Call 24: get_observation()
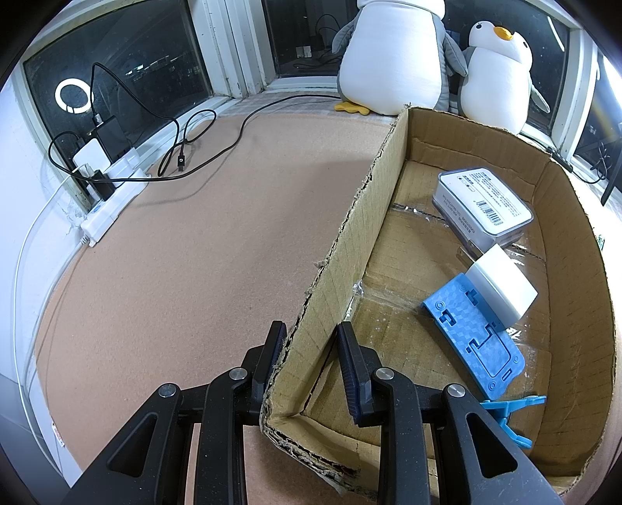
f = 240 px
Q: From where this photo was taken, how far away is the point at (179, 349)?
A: 0.141m
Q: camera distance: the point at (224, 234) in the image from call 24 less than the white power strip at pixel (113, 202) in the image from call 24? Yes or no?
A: yes
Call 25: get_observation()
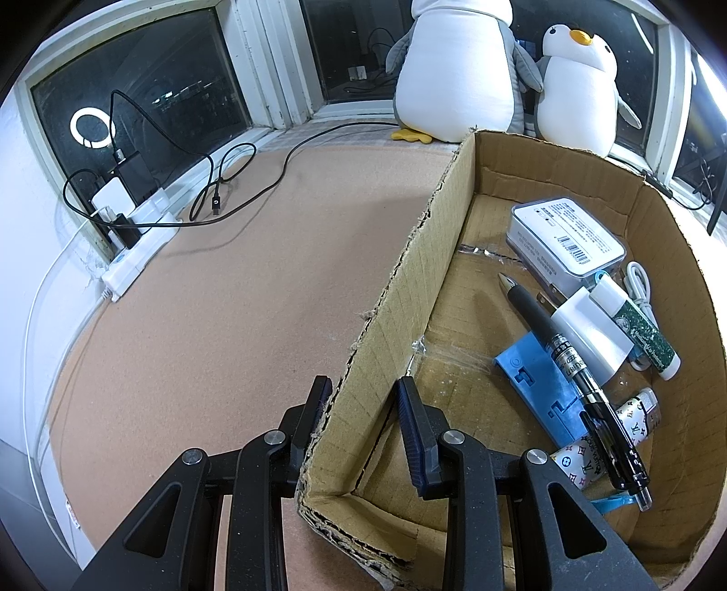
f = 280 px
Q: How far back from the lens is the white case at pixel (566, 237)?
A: 0.137m
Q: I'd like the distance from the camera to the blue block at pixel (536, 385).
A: 0.111m
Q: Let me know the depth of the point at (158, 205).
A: 0.269m
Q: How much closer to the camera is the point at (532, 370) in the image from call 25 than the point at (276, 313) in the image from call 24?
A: 0.035m
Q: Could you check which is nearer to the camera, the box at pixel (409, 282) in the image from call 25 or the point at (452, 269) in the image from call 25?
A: the box at pixel (409, 282) in the image from call 25
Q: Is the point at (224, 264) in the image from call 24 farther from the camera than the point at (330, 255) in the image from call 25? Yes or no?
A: no
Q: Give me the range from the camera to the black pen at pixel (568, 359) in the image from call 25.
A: 0.094m
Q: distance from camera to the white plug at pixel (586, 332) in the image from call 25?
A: 0.106m
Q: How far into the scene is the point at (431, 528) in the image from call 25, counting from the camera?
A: 0.090m
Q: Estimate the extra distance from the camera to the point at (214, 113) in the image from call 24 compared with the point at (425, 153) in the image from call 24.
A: 0.169m
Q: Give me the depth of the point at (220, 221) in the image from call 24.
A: 0.204m
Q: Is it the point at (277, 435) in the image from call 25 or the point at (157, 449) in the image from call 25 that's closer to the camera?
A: the point at (277, 435) in the image from call 25
